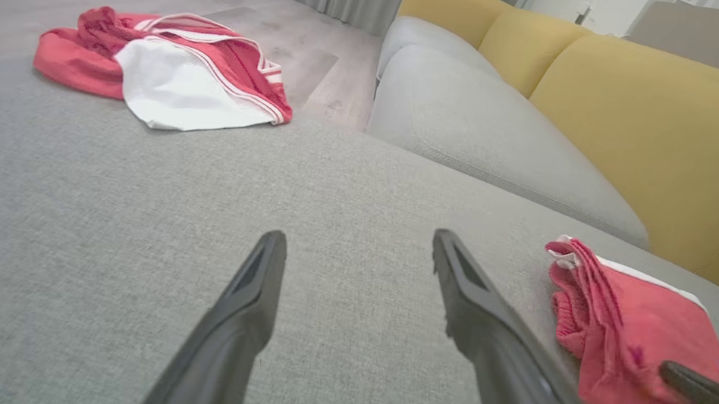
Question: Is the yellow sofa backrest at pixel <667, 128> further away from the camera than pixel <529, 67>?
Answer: No.

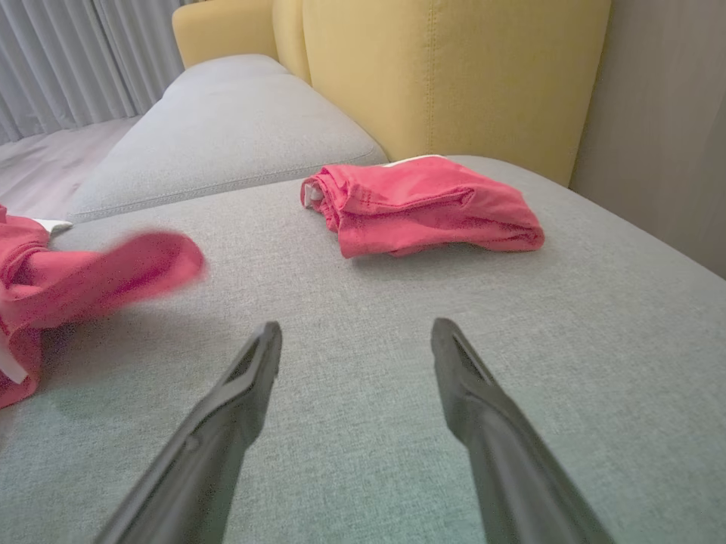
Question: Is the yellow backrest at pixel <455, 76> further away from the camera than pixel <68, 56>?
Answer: No.

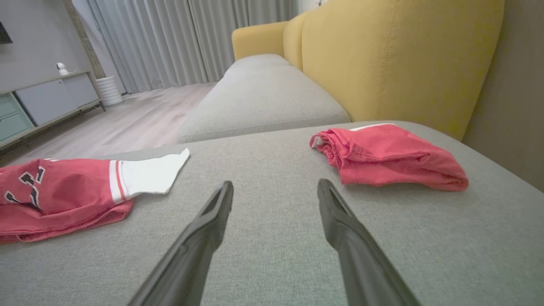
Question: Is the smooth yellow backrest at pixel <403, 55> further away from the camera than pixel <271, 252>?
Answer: Yes.

